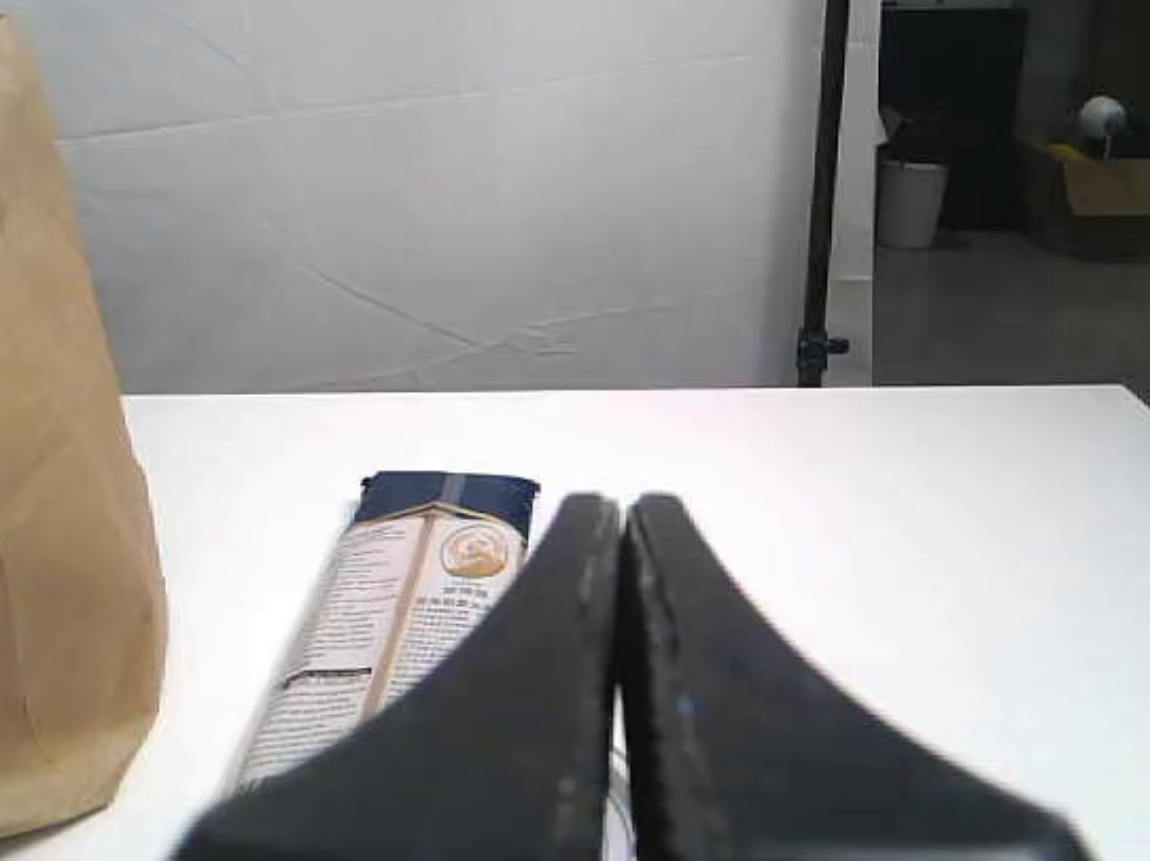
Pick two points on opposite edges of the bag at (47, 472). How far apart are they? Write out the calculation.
Physical size ≈ 26.4 cm
Endpoints: (47, 107), (47, 828)
Size in the image = 828 − 107 = 721 px
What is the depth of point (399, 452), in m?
0.676
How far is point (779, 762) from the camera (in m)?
0.064
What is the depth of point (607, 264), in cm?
100.9
